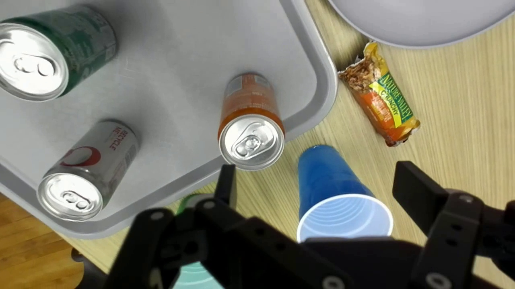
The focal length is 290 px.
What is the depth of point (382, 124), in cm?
33.3
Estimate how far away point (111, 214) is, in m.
0.404
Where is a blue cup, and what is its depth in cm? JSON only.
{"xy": [328, 181], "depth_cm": 29.6}
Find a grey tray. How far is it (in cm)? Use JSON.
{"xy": [173, 80], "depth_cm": 31.7}
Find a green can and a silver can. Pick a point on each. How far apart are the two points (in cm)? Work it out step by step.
Green can: at (52, 56), depth ≈ 19.9 cm
Silver can: at (90, 168), depth ≈ 25.9 cm
Gap across the image ≈ 8.2 cm
Depth gap = 25.9 - 19.9 = 6.0 cm
Straight-line distance = sqrt(gap across the image^2 + depth gap^2) = sqrt(8.2^2 + 6.0^2) = 10.2 cm
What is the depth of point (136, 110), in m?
0.332
